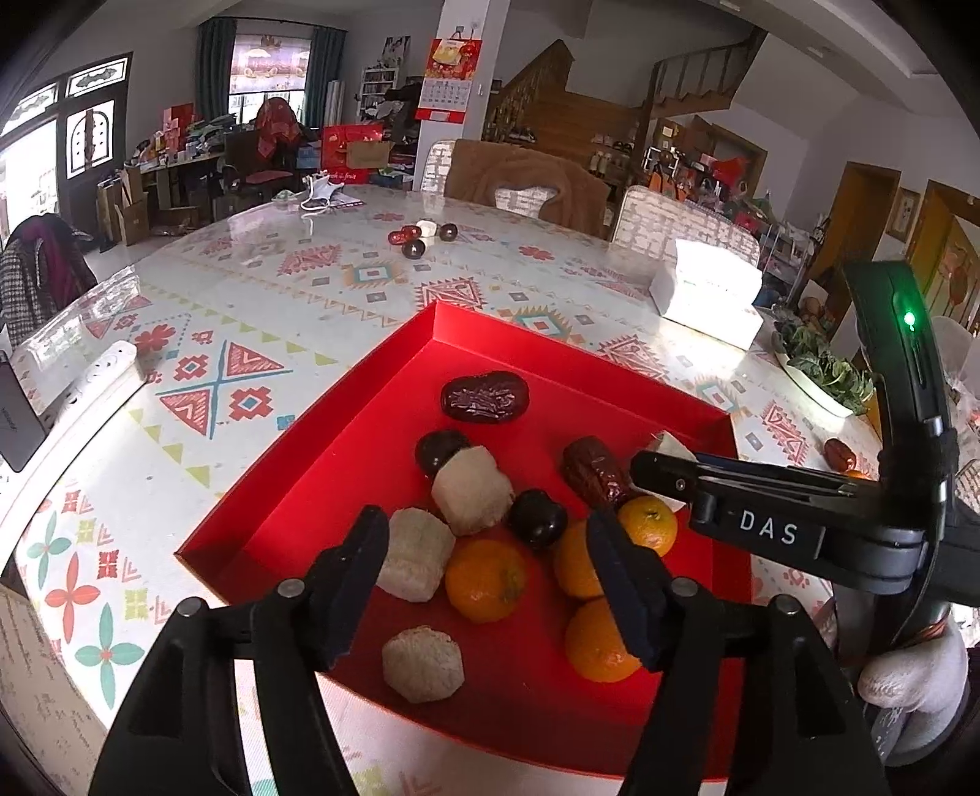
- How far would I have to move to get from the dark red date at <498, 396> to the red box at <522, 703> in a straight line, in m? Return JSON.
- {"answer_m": 0.159}
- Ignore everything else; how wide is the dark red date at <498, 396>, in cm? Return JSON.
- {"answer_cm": 2.8}
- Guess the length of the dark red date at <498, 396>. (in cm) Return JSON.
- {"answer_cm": 5.1}
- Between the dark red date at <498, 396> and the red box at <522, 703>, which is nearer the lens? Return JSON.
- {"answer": "red box"}
